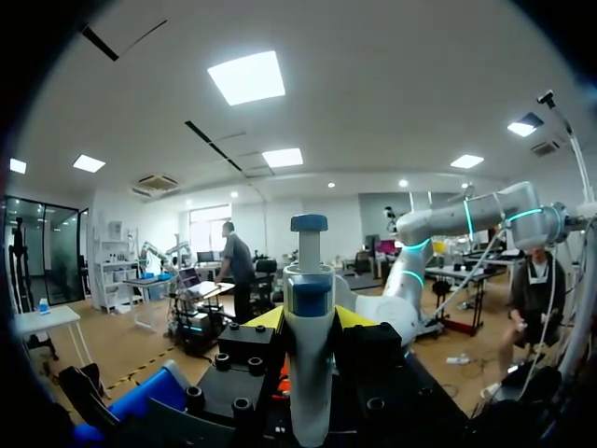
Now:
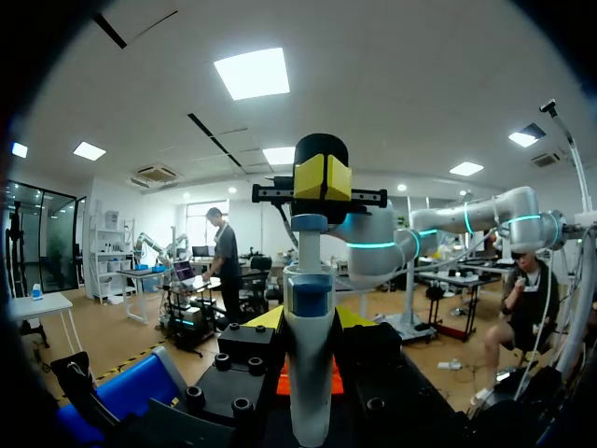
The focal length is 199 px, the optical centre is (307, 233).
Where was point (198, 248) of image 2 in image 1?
[203, 254]
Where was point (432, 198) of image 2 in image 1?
[434, 192]
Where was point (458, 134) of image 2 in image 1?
[456, 128]
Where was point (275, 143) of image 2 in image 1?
[274, 146]
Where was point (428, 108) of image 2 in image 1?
[425, 103]
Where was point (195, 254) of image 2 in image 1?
[200, 260]
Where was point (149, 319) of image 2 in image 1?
[157, 327]
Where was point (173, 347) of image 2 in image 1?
[183, 354]
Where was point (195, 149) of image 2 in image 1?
[194, 156]
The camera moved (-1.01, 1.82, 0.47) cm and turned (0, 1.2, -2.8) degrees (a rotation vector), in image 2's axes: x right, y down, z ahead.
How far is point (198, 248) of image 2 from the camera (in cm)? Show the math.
In image 1: (203, 254)
Lens distortion: too large to triangulate
Depth by eye ≈ 509.7 cm
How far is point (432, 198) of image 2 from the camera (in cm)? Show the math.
In image 1: (434, 192)
Lens distortion: too large to triangulate
Depth by eye ≈ 536.1 cm
